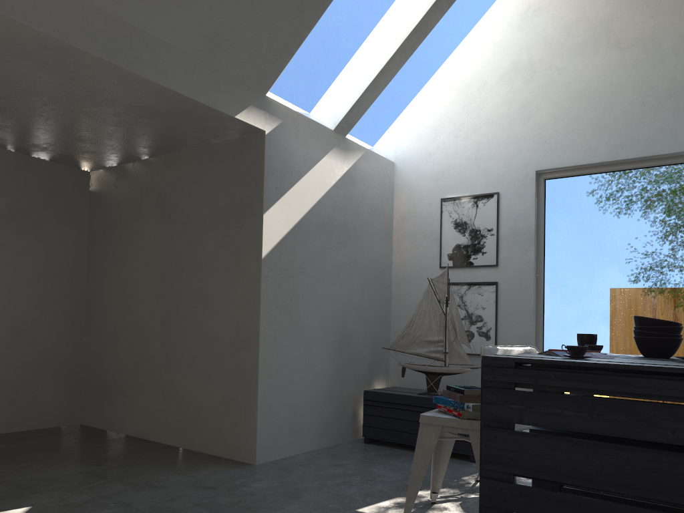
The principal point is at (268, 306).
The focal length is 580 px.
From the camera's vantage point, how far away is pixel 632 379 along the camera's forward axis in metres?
1.98

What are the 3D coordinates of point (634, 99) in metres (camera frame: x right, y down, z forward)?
(2.53, -1.43, 4.03)

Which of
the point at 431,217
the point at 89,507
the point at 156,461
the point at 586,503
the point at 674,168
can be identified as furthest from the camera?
the point at 431,217

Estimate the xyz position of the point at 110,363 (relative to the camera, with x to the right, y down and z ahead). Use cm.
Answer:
(-127, 45, 466)

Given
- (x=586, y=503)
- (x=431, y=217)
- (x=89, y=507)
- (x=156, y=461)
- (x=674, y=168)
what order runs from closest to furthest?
1. (x=586, y=503)
2. (x=89, y=507)
3. (x=156, y=461)
4. (x=674, y=168)
5. (x=431, y=217)

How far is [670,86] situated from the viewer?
3900 mm

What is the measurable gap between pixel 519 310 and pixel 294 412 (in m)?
1.92

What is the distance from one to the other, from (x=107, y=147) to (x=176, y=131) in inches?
27.4

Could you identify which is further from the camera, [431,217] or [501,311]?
[431,217]

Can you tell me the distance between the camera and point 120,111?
11.4 feet

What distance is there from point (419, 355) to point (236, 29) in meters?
2.60

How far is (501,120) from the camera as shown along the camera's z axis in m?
4.59

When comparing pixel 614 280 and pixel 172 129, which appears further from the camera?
pixel 614 280

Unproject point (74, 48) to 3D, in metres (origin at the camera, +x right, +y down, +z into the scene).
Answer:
(-0.89, -1.19, 2.70)

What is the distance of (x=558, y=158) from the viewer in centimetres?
432

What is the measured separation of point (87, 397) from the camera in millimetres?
4827

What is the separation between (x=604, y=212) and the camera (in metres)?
4.19

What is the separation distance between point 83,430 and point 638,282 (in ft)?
13.9

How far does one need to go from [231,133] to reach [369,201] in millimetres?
1468

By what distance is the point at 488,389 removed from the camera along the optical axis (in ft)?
7.46

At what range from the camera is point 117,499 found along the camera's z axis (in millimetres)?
2871

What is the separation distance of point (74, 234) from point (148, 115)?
1661mm

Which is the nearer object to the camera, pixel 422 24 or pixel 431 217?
pixel 422 24
